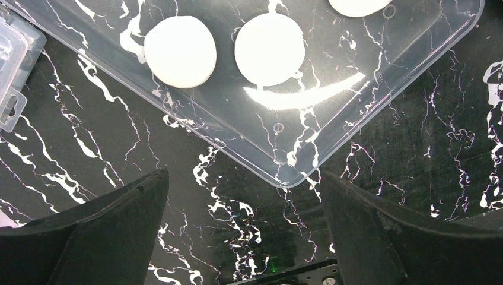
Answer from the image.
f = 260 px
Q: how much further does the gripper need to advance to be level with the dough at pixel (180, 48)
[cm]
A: 12.1 centimetres
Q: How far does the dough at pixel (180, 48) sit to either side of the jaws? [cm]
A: 5.4 centimetres left
